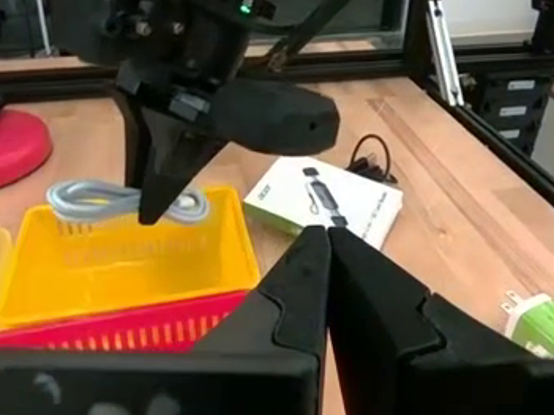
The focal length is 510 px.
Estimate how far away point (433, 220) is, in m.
0.46
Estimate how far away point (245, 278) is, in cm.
32.9
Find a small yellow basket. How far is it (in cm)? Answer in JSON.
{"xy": [109, 265], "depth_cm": 39.6}
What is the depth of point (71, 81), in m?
0.69
